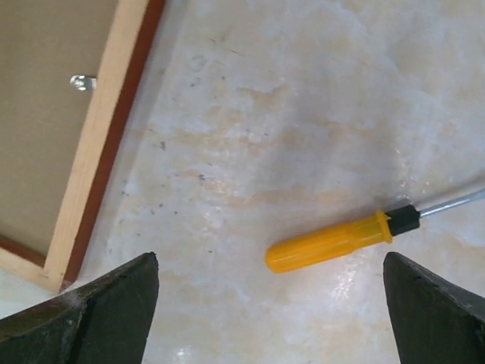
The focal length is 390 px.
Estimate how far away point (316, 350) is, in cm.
25.3
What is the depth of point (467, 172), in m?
0.213
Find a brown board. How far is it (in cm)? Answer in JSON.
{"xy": [8, 136], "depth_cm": 24.1}
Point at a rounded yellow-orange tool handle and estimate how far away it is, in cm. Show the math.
Position in the image: (332, 242)
Opposite edges: (266, 260), (387, 225)
Apparent size = sqrt((387 - 266)^2 + (260 - 225)^2) = 126 px
True size: about 7.2 cm
Distance = focal length * true size / apparent size = 390 * 7.2 / 126 = 22.3 cm
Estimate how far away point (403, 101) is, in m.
0.207
